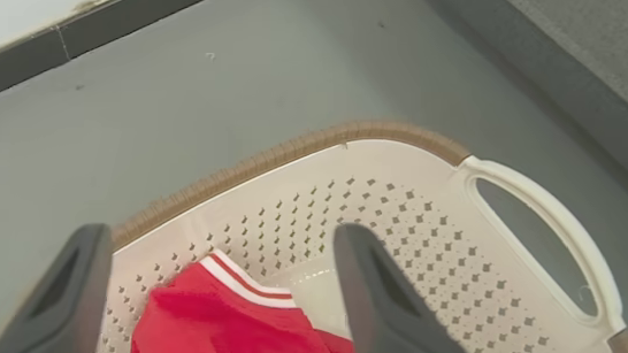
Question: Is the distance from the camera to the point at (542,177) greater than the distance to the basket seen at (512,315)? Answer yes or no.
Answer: Yes.

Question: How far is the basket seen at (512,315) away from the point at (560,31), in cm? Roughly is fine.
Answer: 21 cm.

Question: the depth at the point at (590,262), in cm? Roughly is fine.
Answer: 29 cm.

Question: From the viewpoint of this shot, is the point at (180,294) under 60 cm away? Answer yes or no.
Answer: Yes.

